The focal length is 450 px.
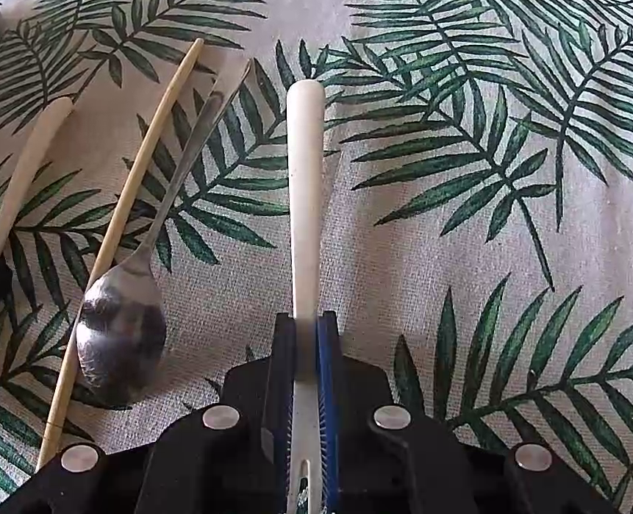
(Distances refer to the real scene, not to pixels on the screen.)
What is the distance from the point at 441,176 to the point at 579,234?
0.177ft

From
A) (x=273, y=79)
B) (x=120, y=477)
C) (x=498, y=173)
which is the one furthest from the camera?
(x=273, y=79)

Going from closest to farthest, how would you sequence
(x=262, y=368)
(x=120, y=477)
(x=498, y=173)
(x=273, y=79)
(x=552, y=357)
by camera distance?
(x=120, y=477) → (x=262, y=368) → (x=552, y=357) → (x=498, y=173) → (x=273, y=79)

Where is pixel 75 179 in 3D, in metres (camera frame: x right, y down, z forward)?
(-0.094, -0.029, 0.156)

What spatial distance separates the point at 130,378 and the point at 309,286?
2.32 inches

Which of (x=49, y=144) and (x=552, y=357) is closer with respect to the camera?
(x=552, y=357)

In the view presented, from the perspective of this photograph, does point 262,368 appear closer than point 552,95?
Yes

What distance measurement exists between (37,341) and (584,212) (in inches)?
7.74

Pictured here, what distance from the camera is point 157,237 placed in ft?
0.48

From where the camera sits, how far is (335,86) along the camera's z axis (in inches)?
6.56

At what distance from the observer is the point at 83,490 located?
0.06 metres

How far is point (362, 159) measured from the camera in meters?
0.15

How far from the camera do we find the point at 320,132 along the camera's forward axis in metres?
0.14

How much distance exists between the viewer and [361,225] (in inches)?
5.66

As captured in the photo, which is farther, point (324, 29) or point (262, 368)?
point (324, 29)

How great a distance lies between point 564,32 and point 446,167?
114 mm

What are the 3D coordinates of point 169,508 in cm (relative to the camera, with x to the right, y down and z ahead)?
(-2.2, 3.8, 5.8)

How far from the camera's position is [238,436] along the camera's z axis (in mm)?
78

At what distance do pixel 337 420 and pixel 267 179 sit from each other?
9.2 centimetres

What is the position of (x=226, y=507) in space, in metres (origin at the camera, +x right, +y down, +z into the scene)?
(-0.015, 0.043, 0.069)

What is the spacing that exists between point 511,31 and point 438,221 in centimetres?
11.3

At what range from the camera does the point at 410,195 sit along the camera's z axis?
0.15m

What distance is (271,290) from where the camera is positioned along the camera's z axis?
0.14 meters
